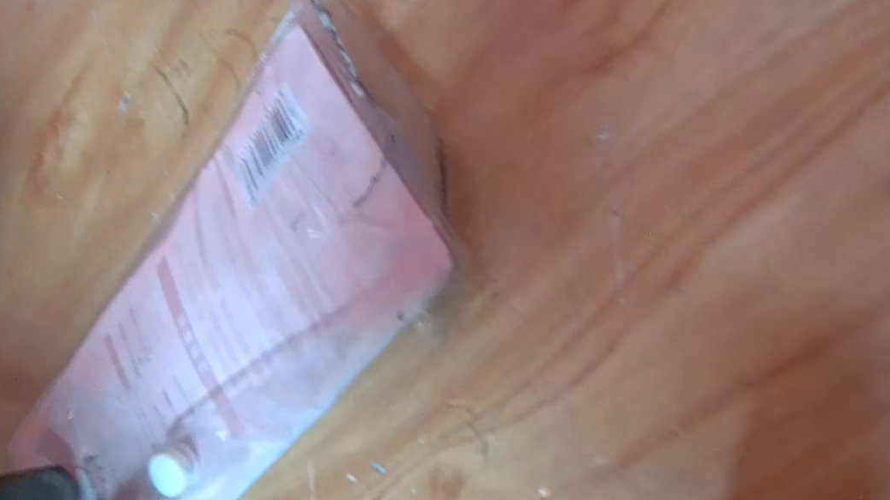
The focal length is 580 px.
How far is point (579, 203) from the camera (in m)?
0.121
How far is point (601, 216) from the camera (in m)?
0.118
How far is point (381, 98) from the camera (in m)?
0.141
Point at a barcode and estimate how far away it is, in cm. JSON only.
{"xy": [280, 132], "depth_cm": 15.4}
